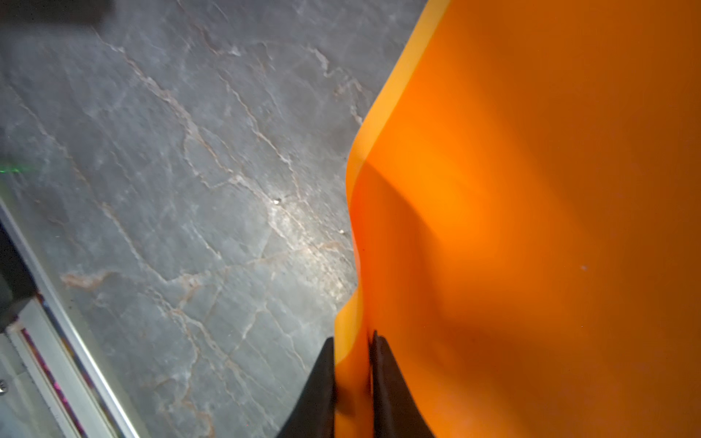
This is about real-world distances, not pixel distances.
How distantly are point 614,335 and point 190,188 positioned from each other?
0.612 feet

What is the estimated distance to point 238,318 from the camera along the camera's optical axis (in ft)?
0.41

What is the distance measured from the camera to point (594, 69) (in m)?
0.08

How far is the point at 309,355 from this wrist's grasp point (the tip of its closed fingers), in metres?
0.03

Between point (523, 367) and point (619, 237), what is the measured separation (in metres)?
0.06

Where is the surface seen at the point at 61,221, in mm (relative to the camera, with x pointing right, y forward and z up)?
(-177, 149, -6)

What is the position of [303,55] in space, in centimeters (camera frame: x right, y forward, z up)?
(-2.2, 10.8, 6.4)

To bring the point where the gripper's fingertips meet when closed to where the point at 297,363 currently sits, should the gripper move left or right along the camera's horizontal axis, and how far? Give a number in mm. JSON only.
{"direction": "left", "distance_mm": 26}

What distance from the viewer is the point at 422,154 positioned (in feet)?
0.32

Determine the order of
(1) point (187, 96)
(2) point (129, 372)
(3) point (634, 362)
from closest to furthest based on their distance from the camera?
(3) point (634, 362) → (1) point (187, 96) → (2) point (129, 372)

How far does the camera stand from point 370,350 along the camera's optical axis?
8.8cm

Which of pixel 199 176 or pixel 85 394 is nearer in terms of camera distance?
pixel 199 176

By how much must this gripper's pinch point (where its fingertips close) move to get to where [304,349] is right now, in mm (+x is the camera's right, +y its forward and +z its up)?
(-22, 23, -12)

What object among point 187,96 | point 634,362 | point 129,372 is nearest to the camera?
point 634,362

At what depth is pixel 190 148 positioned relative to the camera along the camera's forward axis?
125mm

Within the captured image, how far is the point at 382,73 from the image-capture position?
101 millimetres

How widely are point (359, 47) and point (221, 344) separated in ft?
0.49

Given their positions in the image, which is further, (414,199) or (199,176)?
(199,176)

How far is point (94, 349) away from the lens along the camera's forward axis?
151mm

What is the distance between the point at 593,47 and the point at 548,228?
0.192ft

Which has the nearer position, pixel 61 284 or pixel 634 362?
pixel 634 362

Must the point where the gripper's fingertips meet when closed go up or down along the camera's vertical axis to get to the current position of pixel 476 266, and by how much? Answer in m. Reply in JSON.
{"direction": "up", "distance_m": 0.030}

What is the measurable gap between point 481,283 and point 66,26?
9.70 inches

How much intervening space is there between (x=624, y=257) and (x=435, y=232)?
0.06m

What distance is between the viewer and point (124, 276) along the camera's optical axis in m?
0.14

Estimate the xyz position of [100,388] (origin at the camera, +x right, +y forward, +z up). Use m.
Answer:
(-0.158, 0.154, -0.104)

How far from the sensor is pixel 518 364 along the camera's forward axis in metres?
0.09
